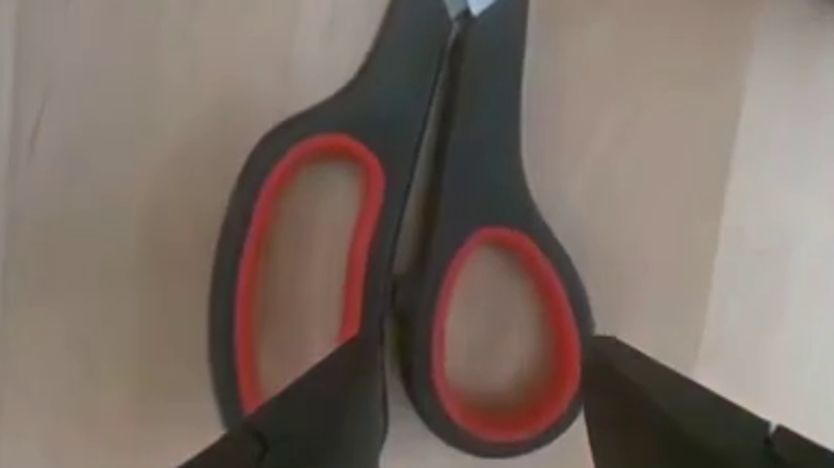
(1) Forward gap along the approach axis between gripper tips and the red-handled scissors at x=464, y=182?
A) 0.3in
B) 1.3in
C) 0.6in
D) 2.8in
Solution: B
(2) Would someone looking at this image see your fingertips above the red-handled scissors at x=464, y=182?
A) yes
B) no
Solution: B
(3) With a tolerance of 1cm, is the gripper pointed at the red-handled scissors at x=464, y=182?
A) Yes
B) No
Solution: B
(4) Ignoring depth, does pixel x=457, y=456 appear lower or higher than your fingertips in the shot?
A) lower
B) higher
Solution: A
